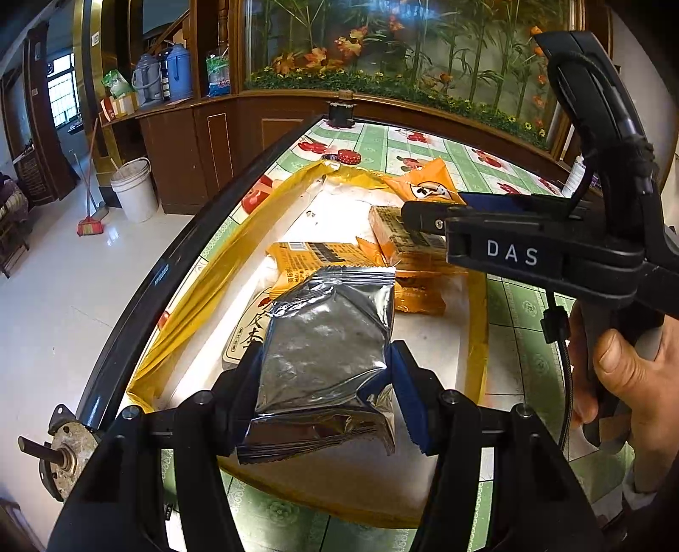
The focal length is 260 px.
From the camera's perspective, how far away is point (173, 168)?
125.8cm

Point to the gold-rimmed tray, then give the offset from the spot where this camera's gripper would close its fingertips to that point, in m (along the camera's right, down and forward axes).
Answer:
(213, 286), offset (-0.078, -0.029, 0.039)

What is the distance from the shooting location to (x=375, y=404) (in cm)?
9.5

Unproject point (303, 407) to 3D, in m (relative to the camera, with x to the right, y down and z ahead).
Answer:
(-0.009, 0.048, 0.089)

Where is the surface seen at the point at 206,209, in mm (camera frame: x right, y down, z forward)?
(-142, -81, 281)

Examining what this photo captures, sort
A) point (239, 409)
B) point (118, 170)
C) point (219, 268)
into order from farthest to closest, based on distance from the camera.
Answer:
point (118, 170)
point (219, 268)
point (239, 409)

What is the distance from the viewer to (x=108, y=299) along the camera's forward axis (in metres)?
1.038

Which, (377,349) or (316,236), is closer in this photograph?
(377,349)

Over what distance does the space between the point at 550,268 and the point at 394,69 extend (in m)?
1.369

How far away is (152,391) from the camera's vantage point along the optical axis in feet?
0.390

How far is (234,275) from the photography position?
0.191m

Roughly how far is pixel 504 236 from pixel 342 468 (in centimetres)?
14.1

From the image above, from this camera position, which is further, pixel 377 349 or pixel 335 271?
pixel 335 271

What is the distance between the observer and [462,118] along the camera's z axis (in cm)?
98.1

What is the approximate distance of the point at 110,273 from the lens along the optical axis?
1.151 metres

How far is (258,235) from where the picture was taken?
0.210 meters

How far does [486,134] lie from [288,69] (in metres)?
1.049

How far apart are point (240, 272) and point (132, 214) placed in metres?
1.800
